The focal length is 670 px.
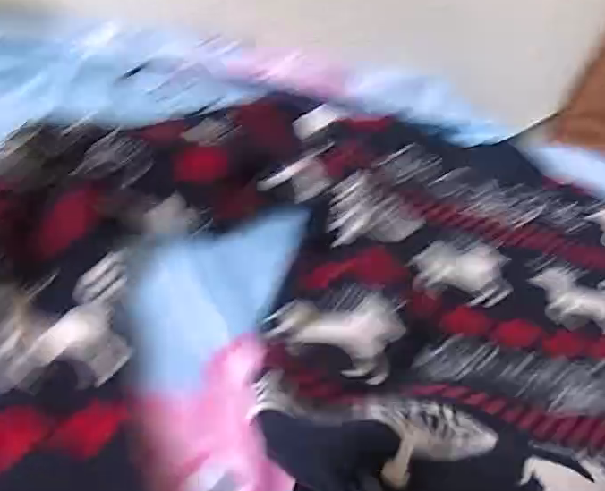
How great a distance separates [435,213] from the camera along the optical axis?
454 mm

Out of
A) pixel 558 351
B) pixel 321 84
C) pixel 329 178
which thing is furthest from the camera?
pixel 321 84

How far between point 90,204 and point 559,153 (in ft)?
1.595

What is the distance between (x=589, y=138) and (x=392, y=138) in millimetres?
293

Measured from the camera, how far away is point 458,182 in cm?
50.4

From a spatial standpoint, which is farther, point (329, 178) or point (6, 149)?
point (329, 178)

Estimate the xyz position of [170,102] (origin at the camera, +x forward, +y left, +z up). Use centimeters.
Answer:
(49.6, 10.1, 11.0)

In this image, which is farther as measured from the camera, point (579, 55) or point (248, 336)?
point (579, 55)

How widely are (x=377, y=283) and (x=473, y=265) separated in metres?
0.081

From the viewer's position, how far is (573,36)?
2.048ft

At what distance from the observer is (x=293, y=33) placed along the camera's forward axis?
607mm

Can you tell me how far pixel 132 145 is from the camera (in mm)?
362

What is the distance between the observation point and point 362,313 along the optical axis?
0.352 meters

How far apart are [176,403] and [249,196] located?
0.153m

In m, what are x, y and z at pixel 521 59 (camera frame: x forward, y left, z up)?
(0.638, -0.219, 0.195)

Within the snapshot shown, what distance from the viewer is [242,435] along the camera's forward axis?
0.893 feet

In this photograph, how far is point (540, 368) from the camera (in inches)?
13.97

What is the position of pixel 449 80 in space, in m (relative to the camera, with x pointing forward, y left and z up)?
(0.650, -0.146, 0.170)

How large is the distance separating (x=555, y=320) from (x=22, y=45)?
0.460m

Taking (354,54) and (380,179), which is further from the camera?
(354,54)

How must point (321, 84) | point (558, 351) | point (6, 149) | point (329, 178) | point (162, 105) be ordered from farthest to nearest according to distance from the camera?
1. point (321, 84)
2. point (162, 105)
3. point (329, 178)
4. point (558, 351)
5. point (6, 149)

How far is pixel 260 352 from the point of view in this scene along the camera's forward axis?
0.312m

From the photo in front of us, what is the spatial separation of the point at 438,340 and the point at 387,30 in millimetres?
366
